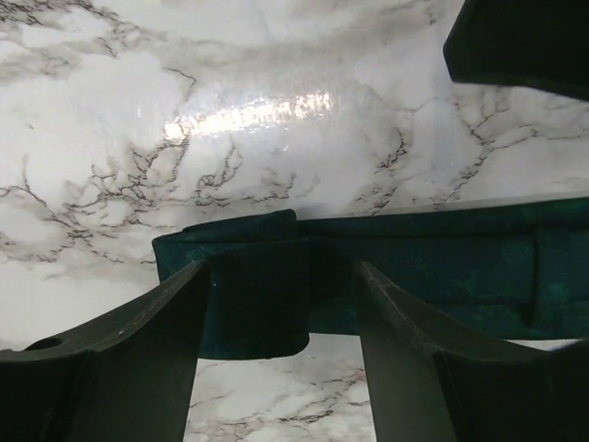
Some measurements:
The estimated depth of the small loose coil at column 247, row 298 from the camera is 15.5 centimeters.
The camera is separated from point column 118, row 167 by 19.7 centimeters.
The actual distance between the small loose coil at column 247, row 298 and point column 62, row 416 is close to 9.7 centimeters.
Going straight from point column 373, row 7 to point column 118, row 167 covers 14.3 centimeters.
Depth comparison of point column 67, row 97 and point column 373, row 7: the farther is point column 67, row 97.
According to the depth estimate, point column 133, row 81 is 18.7 centimeters from the camera.
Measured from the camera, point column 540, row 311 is 17.0 centimeters away.
